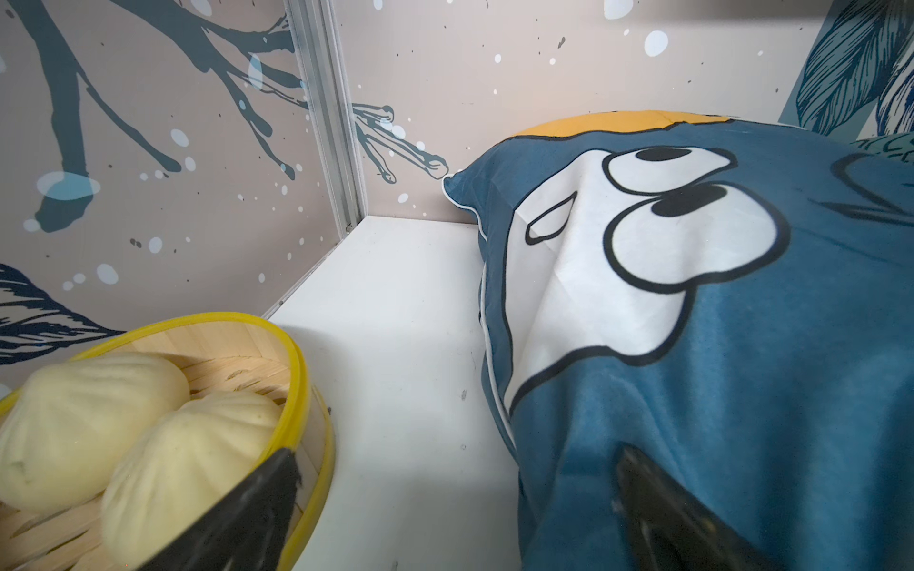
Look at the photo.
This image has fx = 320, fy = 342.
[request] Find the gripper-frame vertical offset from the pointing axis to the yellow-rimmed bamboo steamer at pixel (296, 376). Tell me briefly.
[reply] You'd move 0.038 m down.
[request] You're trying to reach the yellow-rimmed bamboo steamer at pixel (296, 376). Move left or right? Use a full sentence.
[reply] To center on the yellow-rimmed bamboo steamer at pixel (296, 376), the arm must translate left.
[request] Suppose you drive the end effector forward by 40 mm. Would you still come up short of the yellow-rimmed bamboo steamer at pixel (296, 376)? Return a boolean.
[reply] True
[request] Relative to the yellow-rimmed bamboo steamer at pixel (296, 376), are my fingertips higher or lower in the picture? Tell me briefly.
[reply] In the picture, the fingertips appear lower than the yellow-rimmed bamboo steamer at pixel (296, 376).
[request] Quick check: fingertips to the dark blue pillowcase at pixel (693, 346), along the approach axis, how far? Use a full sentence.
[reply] The remaining forward travel before the fingers are even with the dark blue pillowcase at pixel (693, 346) is 0.014 m.
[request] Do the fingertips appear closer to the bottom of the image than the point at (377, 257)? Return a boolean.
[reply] True.
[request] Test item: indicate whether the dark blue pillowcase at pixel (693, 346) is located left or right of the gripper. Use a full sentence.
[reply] Measured against the claw, the dark blue pillowcase at pixel (693, 346) lies right.
